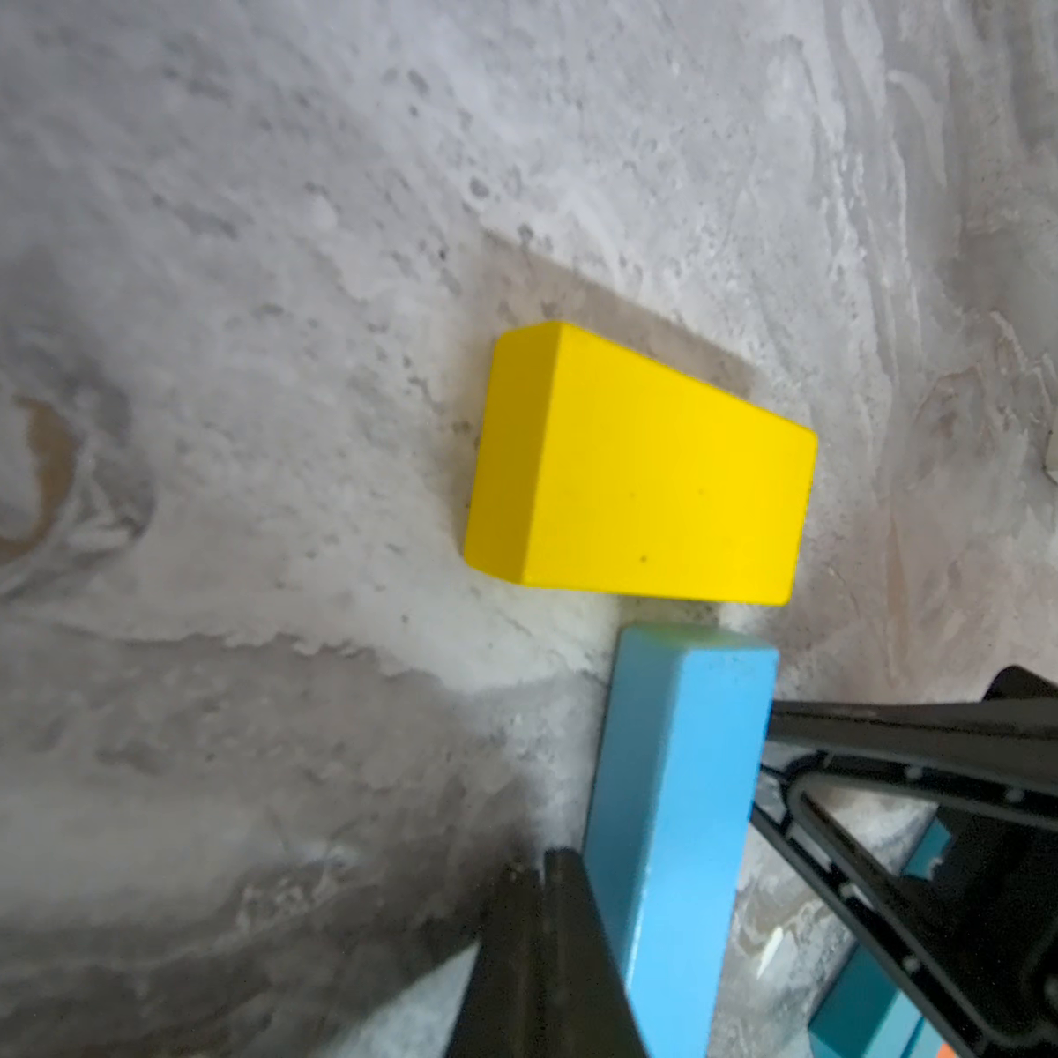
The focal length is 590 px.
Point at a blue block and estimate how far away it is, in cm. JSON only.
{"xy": [695, 677], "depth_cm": 9.0}
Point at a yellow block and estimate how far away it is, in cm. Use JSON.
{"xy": [642, 482], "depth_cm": 8.0}
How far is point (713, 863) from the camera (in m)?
0.098
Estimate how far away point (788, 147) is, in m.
0.110
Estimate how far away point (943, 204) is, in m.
0.150
